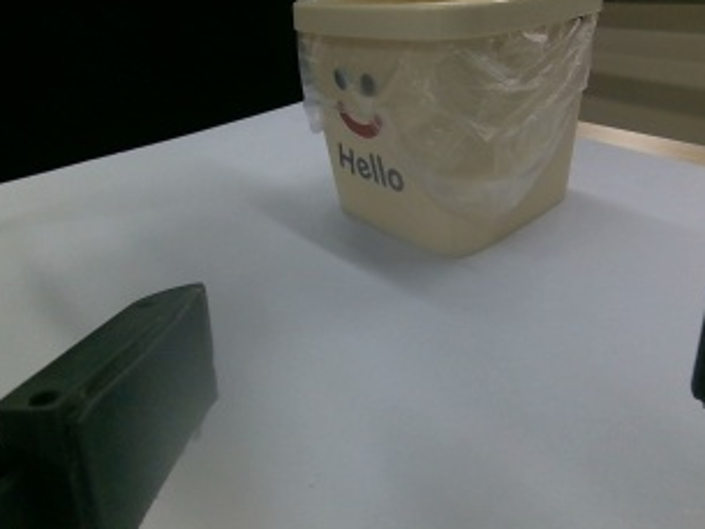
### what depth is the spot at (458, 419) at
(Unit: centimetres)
The camera sees the spot at (458, 419) at a depth of 21.2 cm.

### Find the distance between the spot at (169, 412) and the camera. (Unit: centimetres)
From the lens, the spot at (169, 412) is about 7.7 cm away.

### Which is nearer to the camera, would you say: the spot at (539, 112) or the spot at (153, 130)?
The nearer to the camera, of the spot at (539, 112) and the spot at (153, 130), is the spot at (539, 112).

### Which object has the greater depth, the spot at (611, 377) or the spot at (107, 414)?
Between the spot at (107, 414) and the spot at (611, 377), the one that lies farther from the camera is the spot at (611, 377).

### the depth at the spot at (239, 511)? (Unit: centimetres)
From the lens, the spot at (239, 511) is about 19.3 cm away.

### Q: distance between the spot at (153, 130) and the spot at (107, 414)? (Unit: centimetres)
Between the spot at (153, 130) and the spot at (107, 414), the distance is 89.0 cm.

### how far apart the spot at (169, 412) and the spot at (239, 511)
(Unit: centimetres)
The segment joining the spot at (169, 412) and the spot at (239, 511) has a length of 13.7 cm.

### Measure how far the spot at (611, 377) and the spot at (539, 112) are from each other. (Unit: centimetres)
The actual distance between the spot at (611, 377) and the spot at (539, 112) is close to 16.3 cm.

